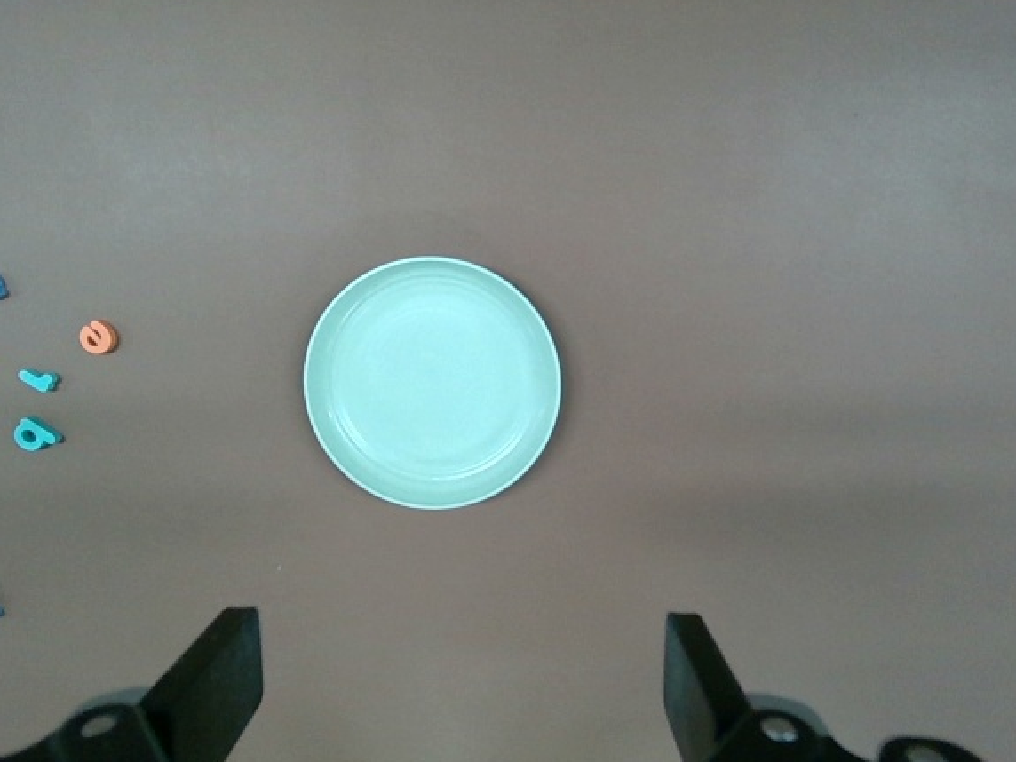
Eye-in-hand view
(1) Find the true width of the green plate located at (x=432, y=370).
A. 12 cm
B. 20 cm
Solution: B
